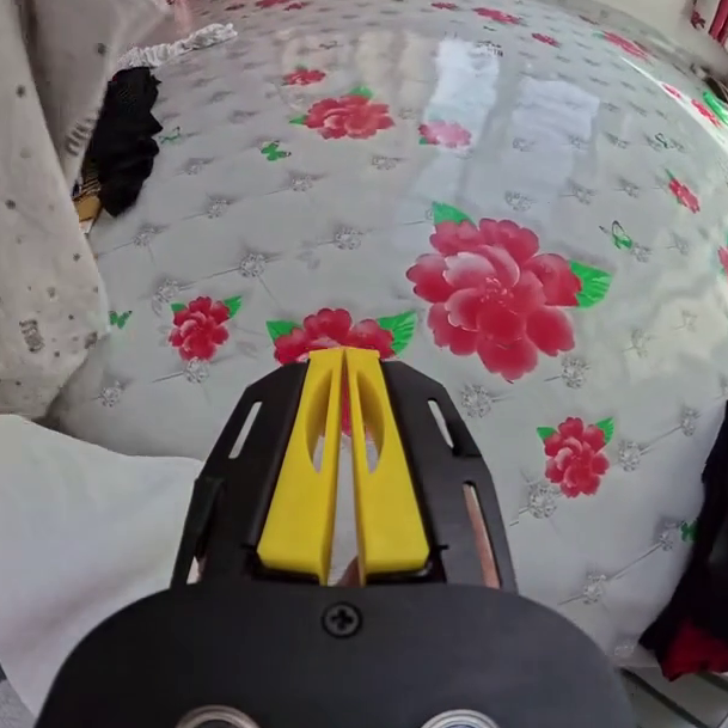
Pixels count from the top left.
What's the z-distance of the spot at (x=251, y=188) from the camera, in inches?
Answer: Around 18.0 inches
What's the z-distance of the spot at (x=568, y=120) from the camera, in inches?
Answer: Around 20.2 inches
Does the spot at (x=552, y=190) lie farther from the camera than the spot at (x=288, y=63)? Write 1 for yes and 0 for no.
Answer: 0
Camera-to-spot at (x=139, y=426) range, in inches?
Answer: Around 13.9 inches
please estimate depth for the spot at (x=438, y=254)
Give it in inches.
Answer: Around 16.4 inches
Estimate, in the real 3D scene, the distance from the spot at (x=288, y=63) to the spot at (x=139, y=426). Give it in inches.
Answer: Around 32.9 inches
Could you estimate how far the spot at (x=85, y=213) is from the camera, in inches?
Answer: Around 17.9 inches
Please determine how far apart the spot at (x=251, y=188) and the spot at (x=568, y=120) are. Give it in inches.
Answer: Around 25.4 inches
